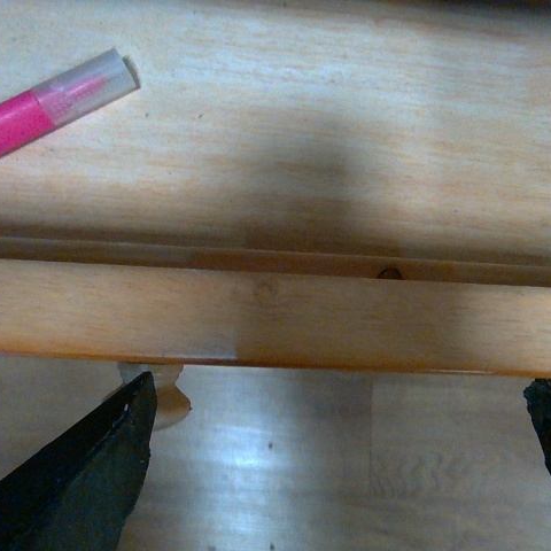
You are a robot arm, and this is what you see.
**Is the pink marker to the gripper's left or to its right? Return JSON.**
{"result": "left"}

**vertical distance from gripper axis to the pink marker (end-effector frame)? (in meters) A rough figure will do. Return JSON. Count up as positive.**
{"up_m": 0.04}

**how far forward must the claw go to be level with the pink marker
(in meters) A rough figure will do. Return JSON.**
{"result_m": 0.11}

